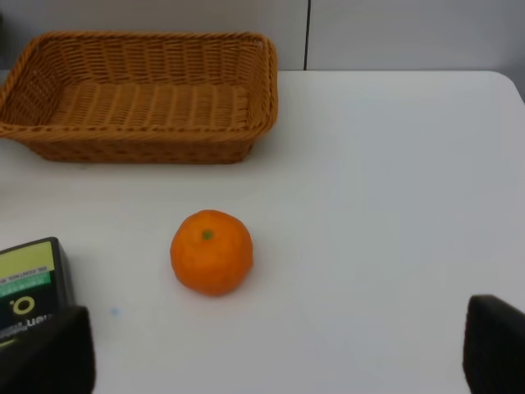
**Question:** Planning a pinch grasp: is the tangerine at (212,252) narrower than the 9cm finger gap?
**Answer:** Yes

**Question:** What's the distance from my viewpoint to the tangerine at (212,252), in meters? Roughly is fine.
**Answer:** ~0.40m

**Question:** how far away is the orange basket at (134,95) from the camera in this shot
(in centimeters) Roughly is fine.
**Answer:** ~64cm

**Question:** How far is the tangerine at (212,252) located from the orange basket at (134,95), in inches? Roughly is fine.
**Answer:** ~12in

